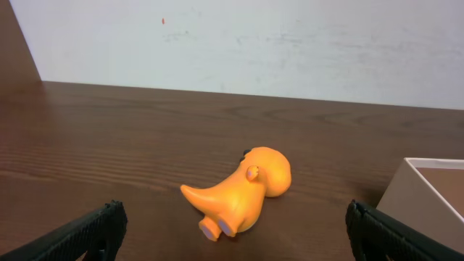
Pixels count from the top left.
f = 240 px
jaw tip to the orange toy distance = 14.7 cm.
